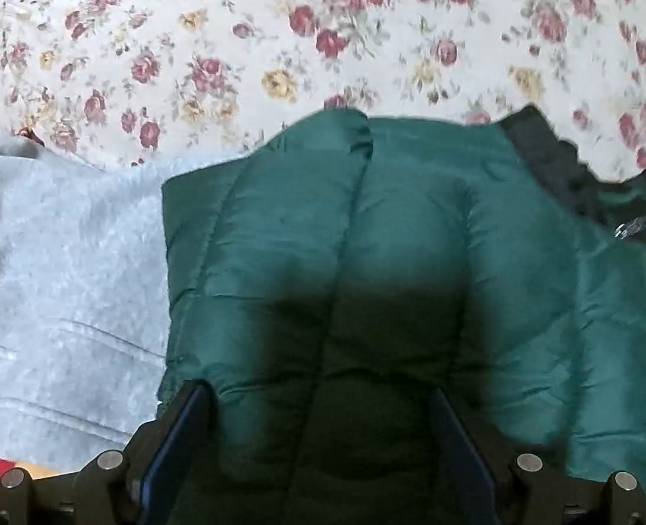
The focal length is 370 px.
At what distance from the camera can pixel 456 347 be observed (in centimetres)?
11.8

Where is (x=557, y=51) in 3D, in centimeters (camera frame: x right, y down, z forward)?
(17.1, -16.2, 19.7)

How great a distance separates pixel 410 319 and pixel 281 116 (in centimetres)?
17.4

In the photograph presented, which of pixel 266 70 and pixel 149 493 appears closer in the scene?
pixel 149 493

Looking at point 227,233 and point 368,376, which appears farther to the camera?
point 227,233

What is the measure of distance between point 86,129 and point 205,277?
0.238 m

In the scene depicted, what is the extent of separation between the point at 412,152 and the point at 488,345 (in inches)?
4.04

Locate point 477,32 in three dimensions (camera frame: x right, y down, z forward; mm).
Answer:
(107, -164, 204)

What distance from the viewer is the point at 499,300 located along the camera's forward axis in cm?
12.2

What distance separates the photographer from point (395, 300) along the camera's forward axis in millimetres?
125

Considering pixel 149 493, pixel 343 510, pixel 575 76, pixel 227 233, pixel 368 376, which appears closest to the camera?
pixel 149 493

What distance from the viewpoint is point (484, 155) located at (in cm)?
17.4

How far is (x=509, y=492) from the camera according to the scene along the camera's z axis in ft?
0.196

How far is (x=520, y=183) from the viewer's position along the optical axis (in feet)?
0.544

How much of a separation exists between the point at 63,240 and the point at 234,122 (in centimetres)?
14.1

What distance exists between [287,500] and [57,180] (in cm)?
26.0

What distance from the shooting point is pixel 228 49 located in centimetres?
23.5

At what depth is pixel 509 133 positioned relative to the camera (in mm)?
180

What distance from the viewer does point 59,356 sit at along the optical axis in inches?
5.17

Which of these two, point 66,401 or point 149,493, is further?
point 66,401

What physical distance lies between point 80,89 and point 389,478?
14.26 inches

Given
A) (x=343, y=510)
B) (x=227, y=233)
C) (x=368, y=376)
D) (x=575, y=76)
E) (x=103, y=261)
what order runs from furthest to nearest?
(x=575, y=76)
(x=103, y=261)
(x=227, y=233)
(x=368, y=376)
(x=343, y=510)

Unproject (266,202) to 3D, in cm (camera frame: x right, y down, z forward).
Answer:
(-2.3, -2.4, 14.7)
